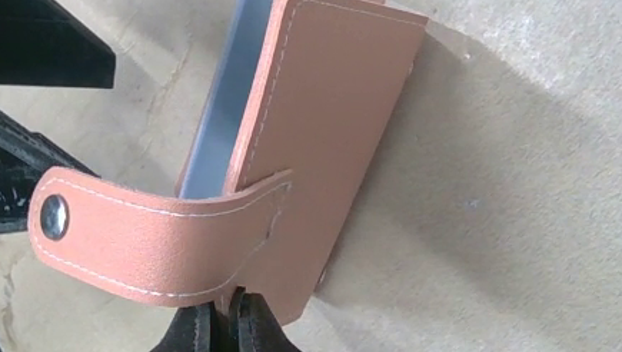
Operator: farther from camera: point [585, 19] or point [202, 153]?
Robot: point [202, 153]
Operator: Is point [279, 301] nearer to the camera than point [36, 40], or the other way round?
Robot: point [279, 301]
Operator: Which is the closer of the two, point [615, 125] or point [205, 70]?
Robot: point [615, 125]
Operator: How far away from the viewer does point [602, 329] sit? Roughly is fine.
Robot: 18cm
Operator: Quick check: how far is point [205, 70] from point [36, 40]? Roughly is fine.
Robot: 7cm
